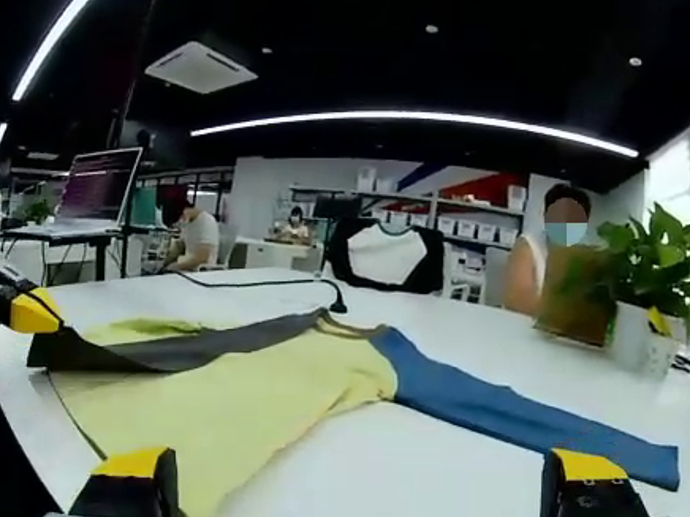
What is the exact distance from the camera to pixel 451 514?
144mm

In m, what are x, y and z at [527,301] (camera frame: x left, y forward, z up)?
(-0.665, 1.083, -0.140)

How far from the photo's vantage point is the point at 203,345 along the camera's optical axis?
354 mm

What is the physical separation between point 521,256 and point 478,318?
562mm

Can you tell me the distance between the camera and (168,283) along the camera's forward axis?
2.418ft

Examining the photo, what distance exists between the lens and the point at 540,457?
0.20m

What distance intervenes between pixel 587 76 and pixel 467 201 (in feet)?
9.81

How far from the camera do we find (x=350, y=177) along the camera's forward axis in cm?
576.7

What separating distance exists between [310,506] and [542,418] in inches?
9.80

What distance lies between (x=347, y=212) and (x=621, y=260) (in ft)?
12.13

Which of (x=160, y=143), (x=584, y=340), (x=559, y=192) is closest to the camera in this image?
(x=584, y=340)

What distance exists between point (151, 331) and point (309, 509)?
33.5 cm

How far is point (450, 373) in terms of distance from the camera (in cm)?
37.3

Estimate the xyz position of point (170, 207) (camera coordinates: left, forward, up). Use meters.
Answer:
(1.253, 2.161, 0.398)

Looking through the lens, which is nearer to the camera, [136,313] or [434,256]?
[136,313]

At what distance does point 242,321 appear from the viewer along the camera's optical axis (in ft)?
1.67

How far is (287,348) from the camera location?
40.5cm

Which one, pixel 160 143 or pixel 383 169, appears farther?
pixel 383 169

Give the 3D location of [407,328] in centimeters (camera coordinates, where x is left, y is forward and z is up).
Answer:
(-11.9, 61.9, -13.2)

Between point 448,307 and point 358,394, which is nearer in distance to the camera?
point 358,394

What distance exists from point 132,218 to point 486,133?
467.5cm

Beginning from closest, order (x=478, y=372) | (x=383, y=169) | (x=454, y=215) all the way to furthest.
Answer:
1. (x=478, y=372)
2. (x=454, y=215)
3. (x=383, y=169)

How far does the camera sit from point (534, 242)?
1.22 meters
